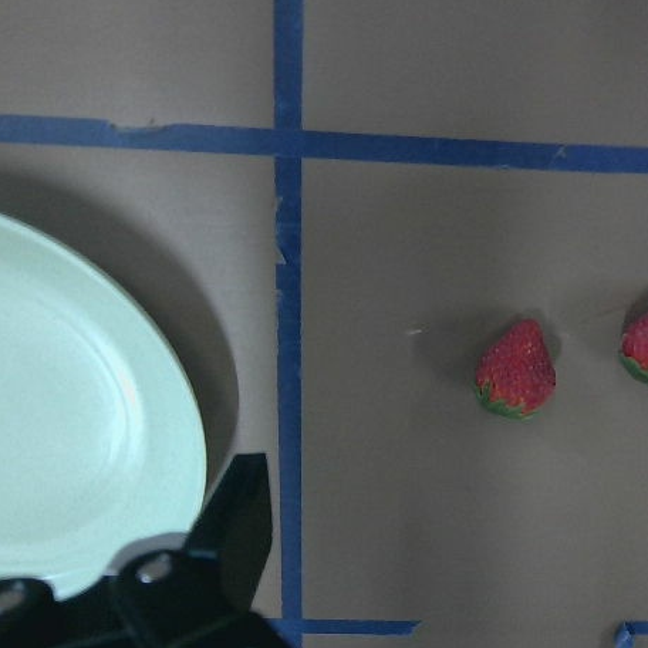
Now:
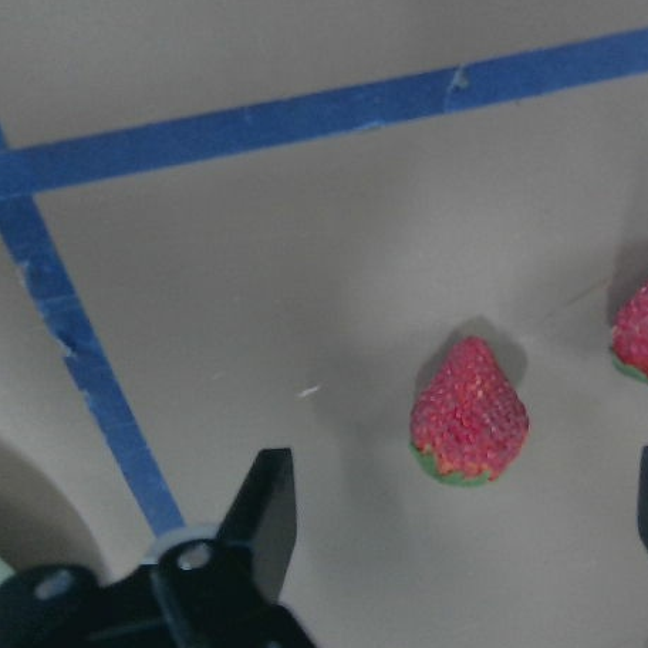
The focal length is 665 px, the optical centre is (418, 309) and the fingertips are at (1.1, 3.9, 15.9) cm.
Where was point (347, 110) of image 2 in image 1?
[492, 154]
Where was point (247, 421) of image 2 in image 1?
[369, 342]
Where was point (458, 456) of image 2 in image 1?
[506, 387]
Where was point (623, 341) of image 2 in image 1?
[629, 342]
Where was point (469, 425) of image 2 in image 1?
[518, 367]
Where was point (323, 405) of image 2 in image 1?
[420, 343]
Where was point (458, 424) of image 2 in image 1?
[511, 365]
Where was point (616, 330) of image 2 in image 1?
[626, 335]
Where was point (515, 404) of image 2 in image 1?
[549, 367]
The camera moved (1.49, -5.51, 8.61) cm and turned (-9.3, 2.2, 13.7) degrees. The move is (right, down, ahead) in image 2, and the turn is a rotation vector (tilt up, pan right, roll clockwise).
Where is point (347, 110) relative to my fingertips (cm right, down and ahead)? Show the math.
In image 1: (492, 154)
Lens distortion: small
With the camera's turn undone = (492, 154) rotated by (9.3, -2.2, -13.7) degrees = (416, 25)
Shift in y = 25 - 110 = -85 px
Pixels from centre = 25 - 309 = -284 px
Depth = (focal length * move down - pixels from centre * move ahead) / shift = (665 * (-5.51) - (-284) * 8.61) / (-85) = (-3664.15 - (-2445.24)) / (-85) = -1218.91 / (-85) = 14.3 cm
Right of the camera = (x - centre x) * depth / focal length = (347 - 418) * 14.3 / 665 = -1.5 cm
Down from the camera = (y - centre y) * depth / focal length = (110 - 309) * 14.3 / 665 = -4.3 cm
From the fingertips = (right, down, depth) - fingertips = (-1.5, -4.3, 14.3) - (1.1, 3.9, 15.9) = (-2.6, -8.2, -1.6) cm
Between the fingers? no
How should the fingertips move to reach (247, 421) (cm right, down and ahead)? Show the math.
In image 1: (369, 342)
Lens distortion: small
With the camera's turn undone = (369, 342) rotated by (9.3, -2.2, -13.7) degrees = (340, 249)
Shift in y = 249 - 421 = -172 px
Pixels from centre = 249 - 309 = -60 px
Depth = (focal length * move down - pixels from centre * move ahead) / shift = (665 * (-5.51) - (-60) * 8.61) / (-172) = (-3664.15 - (-516.6)) / (-172) = -3147.55 / (-172) = 18.3 cm
Right of the camera = (x - centre x) * depth / focal length = (247 - 418) * 18.3 / 665 = -4.7 cm
Down from the camera = (y - centre y) * depth / focal length = (421 - 309) * 18.3 / 665 = 3.1 cm
From the fingertips = (right, down, depth) - fingertips = (-4.7, 3.1, 18.3) - (1.1, 3.9, 15.9) = (-5.8, -0.8, 2.4) cm
Between the fingers? no
